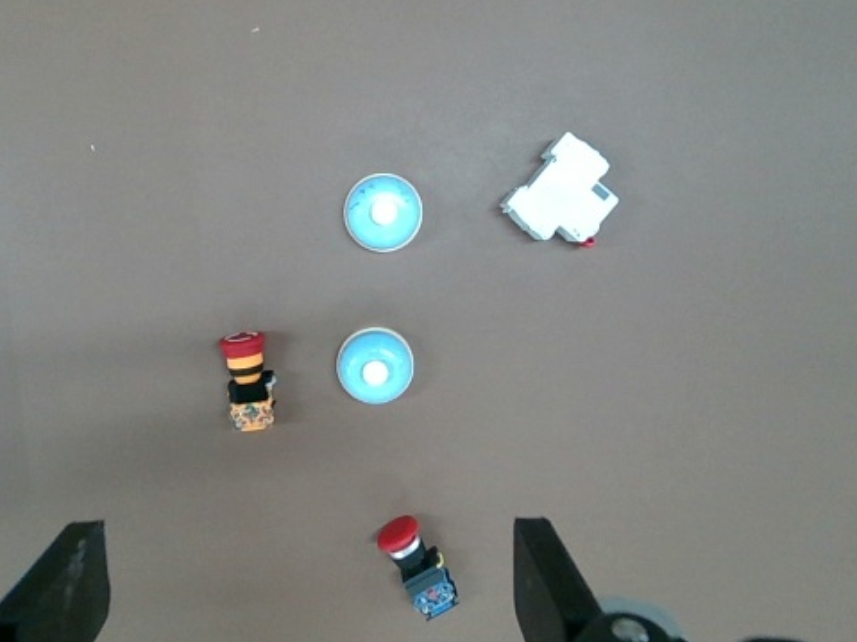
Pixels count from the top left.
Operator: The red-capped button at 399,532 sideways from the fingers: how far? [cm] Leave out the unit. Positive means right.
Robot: 5.2
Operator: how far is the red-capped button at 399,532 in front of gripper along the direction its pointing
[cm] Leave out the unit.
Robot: 39.2
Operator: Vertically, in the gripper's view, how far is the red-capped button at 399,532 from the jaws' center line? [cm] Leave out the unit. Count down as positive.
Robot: 19.7
